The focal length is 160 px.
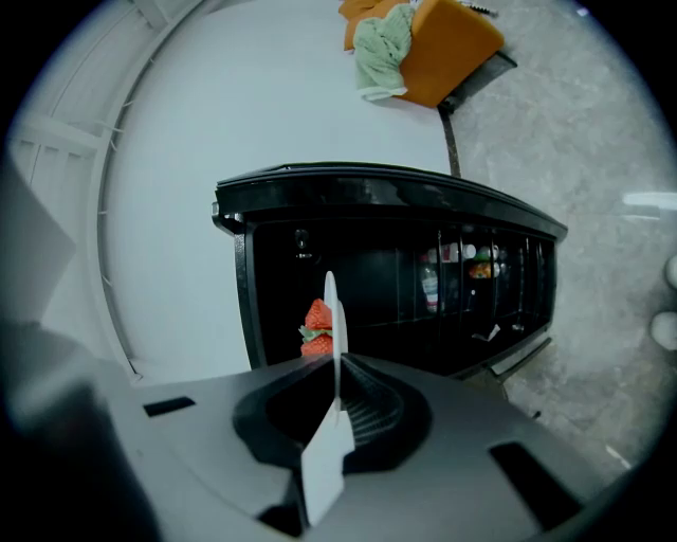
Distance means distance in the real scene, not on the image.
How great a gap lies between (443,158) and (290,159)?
94.5cm

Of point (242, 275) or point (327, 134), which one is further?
point (327, 134)

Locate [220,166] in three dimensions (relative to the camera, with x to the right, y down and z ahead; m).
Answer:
(-0.614, -0.537, 0.627)

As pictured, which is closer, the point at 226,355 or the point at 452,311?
the point at 452,311

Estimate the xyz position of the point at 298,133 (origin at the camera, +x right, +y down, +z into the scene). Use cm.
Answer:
(-21.0, -70.5, 66.4)

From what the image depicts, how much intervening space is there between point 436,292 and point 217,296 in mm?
1007

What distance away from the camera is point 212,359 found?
0.744 meters

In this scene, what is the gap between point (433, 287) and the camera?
0.543 m

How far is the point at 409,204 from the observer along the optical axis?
8.06 inches

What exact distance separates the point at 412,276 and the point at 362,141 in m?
0.747

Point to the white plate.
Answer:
[332, 304]

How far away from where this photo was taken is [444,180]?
0.624ft

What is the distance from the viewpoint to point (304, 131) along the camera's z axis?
2.188 ft

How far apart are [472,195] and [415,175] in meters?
0.113

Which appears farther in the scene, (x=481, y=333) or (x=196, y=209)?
(x=196, y=209)

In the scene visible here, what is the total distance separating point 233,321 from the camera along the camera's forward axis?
0.737 meters

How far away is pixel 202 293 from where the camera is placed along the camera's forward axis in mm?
697

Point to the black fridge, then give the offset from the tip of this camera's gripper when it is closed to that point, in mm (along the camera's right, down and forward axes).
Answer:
[423, 281], offset (322, -15, 456)

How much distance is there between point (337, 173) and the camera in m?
0.175

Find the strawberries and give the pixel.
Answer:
[317, 326]
